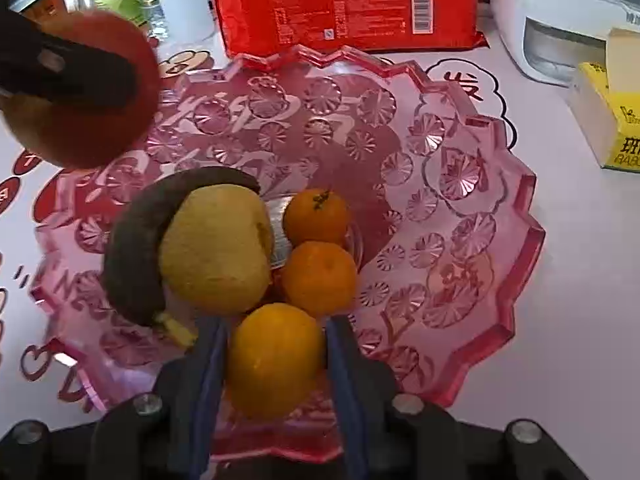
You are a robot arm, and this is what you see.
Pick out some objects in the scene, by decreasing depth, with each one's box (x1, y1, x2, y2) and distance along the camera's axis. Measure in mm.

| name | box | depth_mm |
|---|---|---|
| pink plastic fruit bowl | [31, 47, 544, 462] | 206 |
| yellow pear | [158, 184, 273, 315] | 184 |

